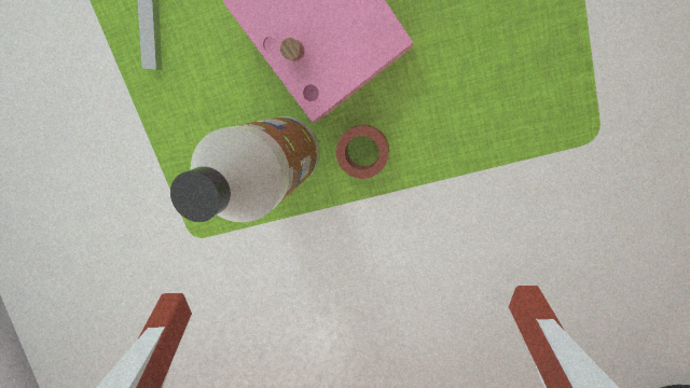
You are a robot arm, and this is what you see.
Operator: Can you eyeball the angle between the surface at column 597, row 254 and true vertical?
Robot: 90 deg
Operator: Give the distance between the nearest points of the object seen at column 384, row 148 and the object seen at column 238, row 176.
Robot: 19 millimetres
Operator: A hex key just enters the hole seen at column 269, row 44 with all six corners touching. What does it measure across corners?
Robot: 12 millimetres
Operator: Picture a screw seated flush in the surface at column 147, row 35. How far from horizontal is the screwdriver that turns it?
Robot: 90 deg
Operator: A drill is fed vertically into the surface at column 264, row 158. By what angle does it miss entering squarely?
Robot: 58 deg
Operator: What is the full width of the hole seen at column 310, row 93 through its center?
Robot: 14 millimetres
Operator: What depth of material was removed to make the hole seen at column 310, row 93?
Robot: 10 millimetres
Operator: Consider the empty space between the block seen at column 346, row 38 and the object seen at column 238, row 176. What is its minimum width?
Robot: 13 millimetres
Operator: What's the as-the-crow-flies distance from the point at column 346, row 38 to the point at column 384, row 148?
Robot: 98 millimetres
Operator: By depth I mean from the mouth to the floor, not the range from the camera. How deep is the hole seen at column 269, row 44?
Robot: 3 millimetres
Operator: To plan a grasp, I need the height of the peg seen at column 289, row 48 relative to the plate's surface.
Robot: 14 millimetres
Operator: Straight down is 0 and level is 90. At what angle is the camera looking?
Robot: 18 deg
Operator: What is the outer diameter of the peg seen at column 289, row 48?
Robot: 17 millimetres
